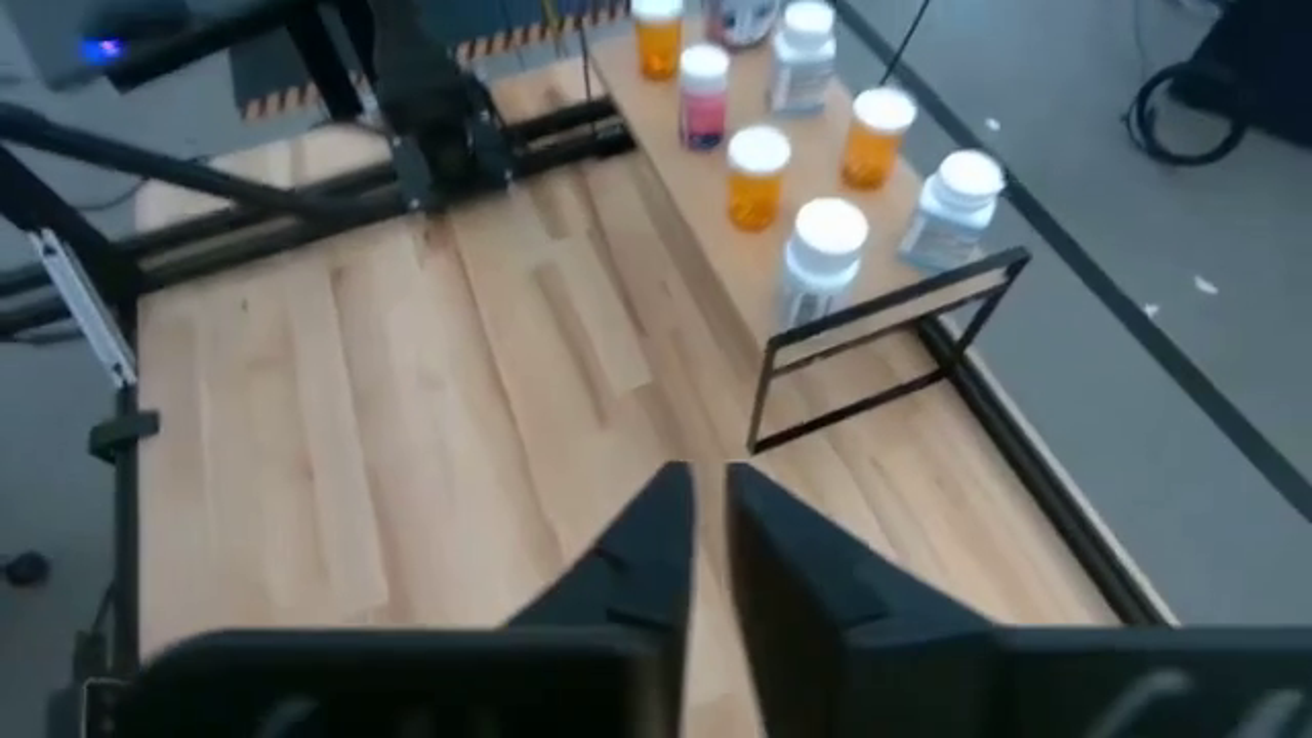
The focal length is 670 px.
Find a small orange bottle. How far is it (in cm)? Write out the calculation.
Pixel: (882, 105)
Edges: (868, 188), (888, 87)
Size in pixels = sqrt((888 - 868)^2 + (188 - 87)^2) = 103 px
Actual size ≈ 7.5 cm
Distance from the camera = focal length * actual size / size in pixels = 670 * 7.5 / 103 = 48.8 cm
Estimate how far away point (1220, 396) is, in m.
1.525
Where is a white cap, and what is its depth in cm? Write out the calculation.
Pixel: (759, 144)
Edges: (728, 150), (790, 150)
Size in pixels = 790 - 728 = 62 px
Actual size ≈ 4.4 cm
Distance from the camera = focal length * actual size / size in pixels = 670 * 4.4 / 62 = 47.5 cm
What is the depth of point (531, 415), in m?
0.619
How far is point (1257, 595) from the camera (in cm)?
131.2
